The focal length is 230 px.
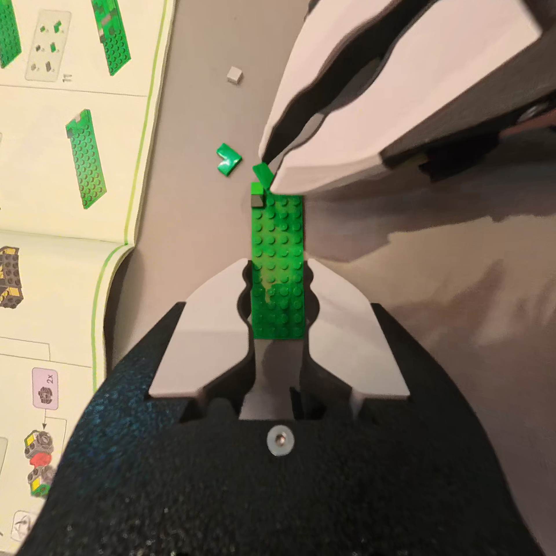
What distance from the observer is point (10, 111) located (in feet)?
0.53

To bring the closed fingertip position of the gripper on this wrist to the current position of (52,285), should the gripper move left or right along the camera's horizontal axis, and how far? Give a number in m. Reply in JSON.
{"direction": "left", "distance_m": 0.132}

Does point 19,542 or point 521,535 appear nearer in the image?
point 521,535

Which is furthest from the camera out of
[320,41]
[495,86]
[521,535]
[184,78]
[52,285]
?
[184,78]

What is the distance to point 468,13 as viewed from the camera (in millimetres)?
63

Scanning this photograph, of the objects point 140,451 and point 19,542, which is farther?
point 19,542

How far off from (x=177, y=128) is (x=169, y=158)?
0.02m

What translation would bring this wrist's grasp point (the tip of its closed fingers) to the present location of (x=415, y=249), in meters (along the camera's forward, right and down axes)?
(0.002, 0.086, -0.009)

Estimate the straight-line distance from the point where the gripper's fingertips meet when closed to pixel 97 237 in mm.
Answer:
120

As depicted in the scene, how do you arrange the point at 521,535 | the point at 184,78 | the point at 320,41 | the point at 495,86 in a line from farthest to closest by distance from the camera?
1. the point at 184,78
2. the point at 320,41
3. the point at 495,86
4. the point at 521,535

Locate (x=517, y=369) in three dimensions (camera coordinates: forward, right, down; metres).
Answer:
(0.137, 0.141, 0.054)

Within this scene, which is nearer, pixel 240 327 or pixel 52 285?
pixel 240 327

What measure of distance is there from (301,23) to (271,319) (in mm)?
202

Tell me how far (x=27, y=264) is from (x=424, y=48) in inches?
8.36

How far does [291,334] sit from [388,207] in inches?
3.99

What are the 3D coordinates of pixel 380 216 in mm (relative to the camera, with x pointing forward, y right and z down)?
(148, 65, -39)

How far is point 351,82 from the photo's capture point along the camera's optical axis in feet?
0.37

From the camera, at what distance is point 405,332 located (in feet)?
0.27

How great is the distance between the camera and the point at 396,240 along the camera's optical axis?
147mm

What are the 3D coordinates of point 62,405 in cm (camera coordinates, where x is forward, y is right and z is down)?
(14.3, -13.2, 7.8)

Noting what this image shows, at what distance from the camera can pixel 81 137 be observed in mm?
158

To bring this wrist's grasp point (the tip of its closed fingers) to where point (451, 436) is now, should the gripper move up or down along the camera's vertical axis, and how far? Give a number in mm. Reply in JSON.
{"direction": "down", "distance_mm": 46}

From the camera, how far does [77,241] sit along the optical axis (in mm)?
148

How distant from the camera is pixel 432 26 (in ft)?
0.22

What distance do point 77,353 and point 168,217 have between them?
98mm

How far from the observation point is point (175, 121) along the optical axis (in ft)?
0.52
